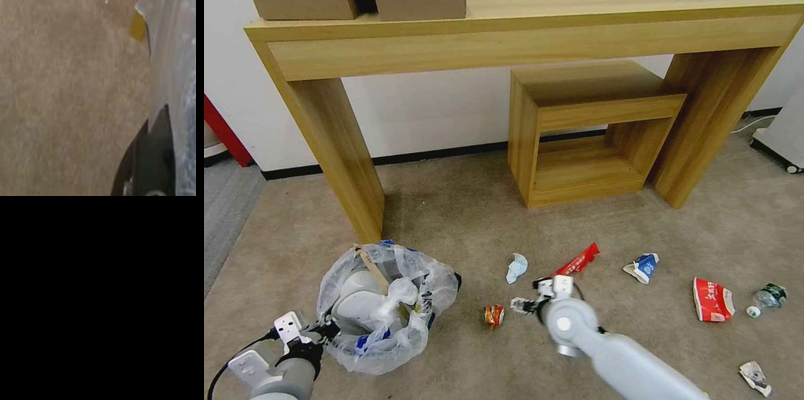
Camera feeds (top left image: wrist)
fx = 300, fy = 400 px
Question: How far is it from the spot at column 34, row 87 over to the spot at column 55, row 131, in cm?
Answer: 6.2 cm.

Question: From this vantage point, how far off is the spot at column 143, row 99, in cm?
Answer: 48.6 cm.

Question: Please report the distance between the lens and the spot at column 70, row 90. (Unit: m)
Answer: 0.466 m.

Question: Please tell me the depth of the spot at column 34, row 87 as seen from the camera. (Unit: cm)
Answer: 45.7 cm.

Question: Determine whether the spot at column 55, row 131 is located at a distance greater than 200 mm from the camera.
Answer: Yes.

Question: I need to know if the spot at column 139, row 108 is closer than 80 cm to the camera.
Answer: Yes.

